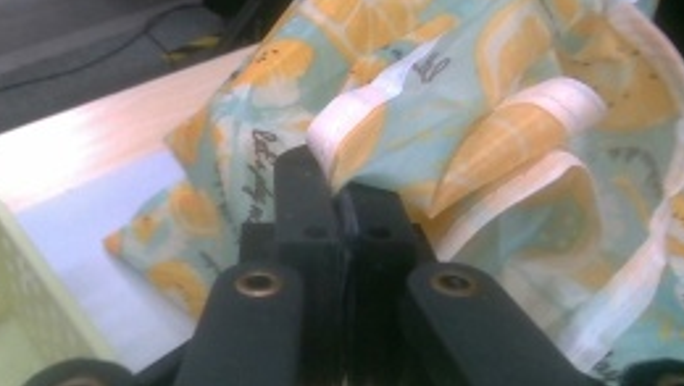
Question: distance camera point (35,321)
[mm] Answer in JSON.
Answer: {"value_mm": 258}

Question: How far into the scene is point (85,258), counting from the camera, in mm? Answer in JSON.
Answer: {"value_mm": 328}

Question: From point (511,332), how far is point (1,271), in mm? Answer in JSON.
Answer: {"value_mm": 270}

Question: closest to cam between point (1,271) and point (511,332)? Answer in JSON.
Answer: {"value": "point (511,332)"}

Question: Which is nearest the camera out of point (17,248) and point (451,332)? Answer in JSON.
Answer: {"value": "point (451,332)"}

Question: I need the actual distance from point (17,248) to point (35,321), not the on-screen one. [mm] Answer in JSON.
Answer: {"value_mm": 46}

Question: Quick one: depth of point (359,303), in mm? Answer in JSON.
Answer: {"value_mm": 83}

